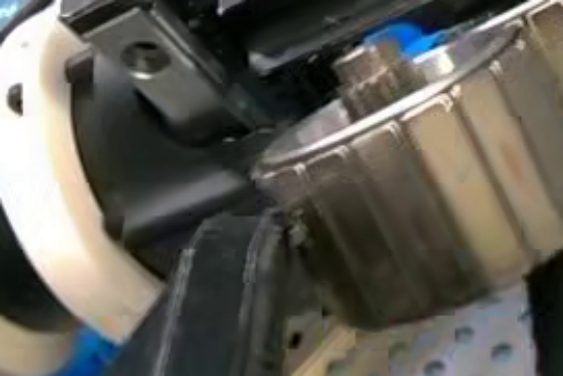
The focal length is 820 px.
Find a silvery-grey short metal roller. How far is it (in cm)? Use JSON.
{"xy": [443, 179], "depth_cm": 7.9}
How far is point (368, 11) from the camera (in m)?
0.099
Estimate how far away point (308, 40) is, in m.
0.105
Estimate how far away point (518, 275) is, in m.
0.081
